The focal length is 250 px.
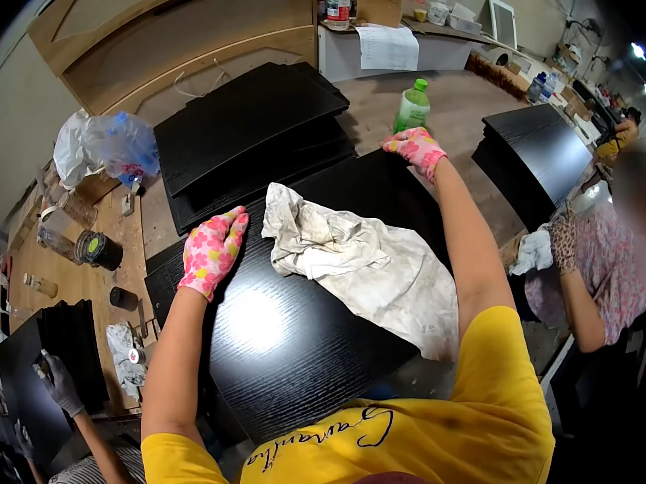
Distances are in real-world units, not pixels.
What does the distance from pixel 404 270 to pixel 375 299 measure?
0.055m

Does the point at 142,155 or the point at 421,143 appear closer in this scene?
the point at 421,143

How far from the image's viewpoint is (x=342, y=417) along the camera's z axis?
0.259 metres

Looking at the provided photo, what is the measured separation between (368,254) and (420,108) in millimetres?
445

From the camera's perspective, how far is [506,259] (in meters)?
0.533

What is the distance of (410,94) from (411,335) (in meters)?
0.602

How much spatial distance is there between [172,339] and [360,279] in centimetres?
26.1

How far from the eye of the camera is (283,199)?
0.326 m

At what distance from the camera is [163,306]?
0.332 metres

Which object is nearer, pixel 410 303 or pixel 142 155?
pixel 410 303

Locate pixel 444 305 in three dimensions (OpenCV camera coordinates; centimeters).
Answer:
(17.5, 8.9, 31.7)

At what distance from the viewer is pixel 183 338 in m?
0.255

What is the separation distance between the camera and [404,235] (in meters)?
0.325

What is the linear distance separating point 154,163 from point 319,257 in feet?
2.115

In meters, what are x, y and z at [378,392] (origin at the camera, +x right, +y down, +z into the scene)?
(0.141, 0.370, 0.525)

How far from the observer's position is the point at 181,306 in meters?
0.270

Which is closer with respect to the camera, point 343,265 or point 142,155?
point 343,265

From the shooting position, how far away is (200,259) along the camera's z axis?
0.991 ft

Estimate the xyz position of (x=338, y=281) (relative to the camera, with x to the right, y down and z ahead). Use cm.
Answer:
(2.1, 5.3, 33.3)

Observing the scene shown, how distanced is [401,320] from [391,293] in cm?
4.1

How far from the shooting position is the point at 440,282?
327 millimetres
